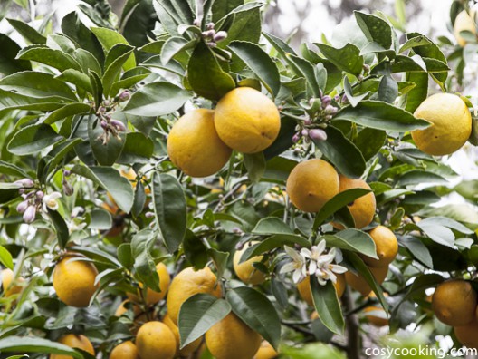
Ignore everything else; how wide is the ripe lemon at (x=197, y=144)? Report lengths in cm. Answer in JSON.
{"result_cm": 6.3}
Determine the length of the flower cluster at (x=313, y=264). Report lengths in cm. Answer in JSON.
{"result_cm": 6.8}
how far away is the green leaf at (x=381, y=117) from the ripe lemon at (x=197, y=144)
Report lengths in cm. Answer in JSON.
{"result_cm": 18.6}
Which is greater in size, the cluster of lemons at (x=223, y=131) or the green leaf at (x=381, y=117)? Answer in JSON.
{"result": "cluster of lemons"}
